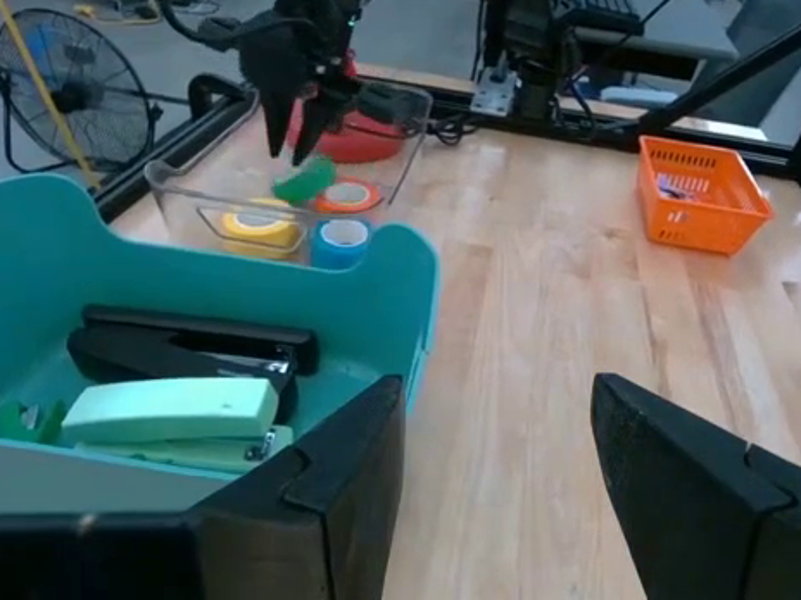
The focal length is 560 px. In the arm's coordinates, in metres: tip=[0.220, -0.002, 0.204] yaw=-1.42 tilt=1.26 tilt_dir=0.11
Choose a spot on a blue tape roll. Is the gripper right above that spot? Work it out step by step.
Blue tape roll: at (339, 245)
Spot straight below the gripper: below the image
Error right in the image ≈ -0.079 m
Error up in the image ≈ 0.315 m
Image right, in the arm's axes = (cos(yaw), sin(yaw)) = (cos(-1.42), sin(-1.42)) = (0.150, -0.989)
Image up, in the arm's axes = (-sin(yaw), cos(yaw)) = (0.989, 0.150)
Move = error right × image right + error up × image up = -0.079 × (0.150, -0.989) + 0.315 × (0.989, 0.150) = (0.300, 0.125) m
Goal = tip + move = (0.220, -0.002) + (0.300, 0.125) = (0.520, 0.123) m
Length of the move = √(0.300² + 0.125²) = 0.325 m
Lined up (within 0.02 m)? 0.325 ≥ 0.02, so no
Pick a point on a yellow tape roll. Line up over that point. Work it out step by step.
Yellow tape roll: at (258, 230)
Spot straight below the gripper: below the image
Error right in the image ≈ -0.124 m
Error up in the image ≈ 0.253 m
Image right, in the arm's axes = (cos(yaw), sin(yaw)) = (cos(-1.42), sin(-1.42)) = (0.150, -0.989)
Image up, in the arm's axes = (-sin(yaw), cos(yaw)) = (0.989, 0.150)
Move = error right × image right + error up × image up = -0.124 × (0.150, -0.989) + 0.253 × (0.989, 0.150) = (0.232, 0.161) m
Goal = tip + move = (0.220, -0.002) + (0.232, 0.161) = (0.452, 0.159) m
Length of the move = √(0.232² + 0.161²) = 0.282 m
Lined up before the move (within 0.02 m)? 0.282 ≥ 0.02, so no
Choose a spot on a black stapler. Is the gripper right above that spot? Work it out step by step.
Black stapler: at (135, 343)
Spot straight below the gripper: below the image
Error right in the image ≈ -0.188 m
Error up in the image ≈ 0.183 m
Image right, in the arm's axes = (cos(yaw), sin(yaw)) = (cos(-1.42), sin(-1.42)) = (0.150, -0.989)
Image up, in the arm's axes = (-sin(yaw), cos(yaw)) = (0.989, 0.150)
Move = error right × image right + error up × image up = -0.188 × (0.150, -0.989) + 0.183 × (0.989, 0.150) = (0.153, 0.213) m
Goal = tip + move = (0.220, -0.002) + (0.153, 0.213) = (0.373, 0.211) m
Length of the move = √(0.153² + 0.213²) = 0.262 m
Lined up (within 0.02 m)? 0.262 ≥ 0.02, so no
